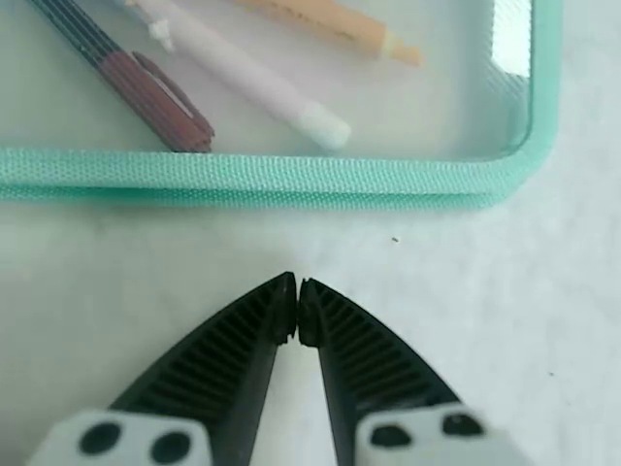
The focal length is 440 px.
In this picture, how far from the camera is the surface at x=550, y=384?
~165 mm
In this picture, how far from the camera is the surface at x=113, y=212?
~153 mm
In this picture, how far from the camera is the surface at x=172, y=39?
~151 mm
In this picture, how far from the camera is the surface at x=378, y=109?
~156 mm
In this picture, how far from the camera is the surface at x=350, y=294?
~159 mm
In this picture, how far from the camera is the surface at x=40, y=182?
~136 mm
